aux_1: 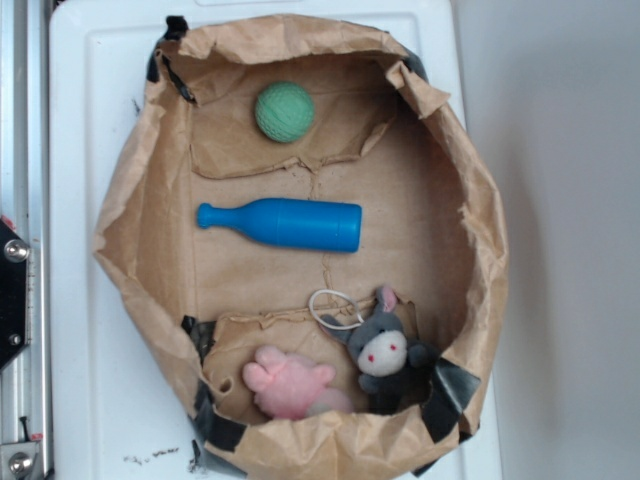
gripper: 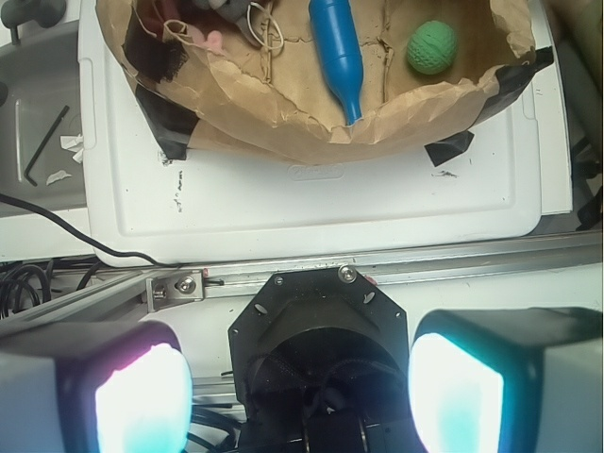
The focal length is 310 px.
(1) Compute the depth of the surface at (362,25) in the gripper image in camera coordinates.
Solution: ~27.5 cm
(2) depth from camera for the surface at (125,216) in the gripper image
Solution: ~29.3 cm
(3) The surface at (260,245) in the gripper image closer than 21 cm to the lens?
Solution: no
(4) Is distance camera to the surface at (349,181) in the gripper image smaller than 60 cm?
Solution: yes
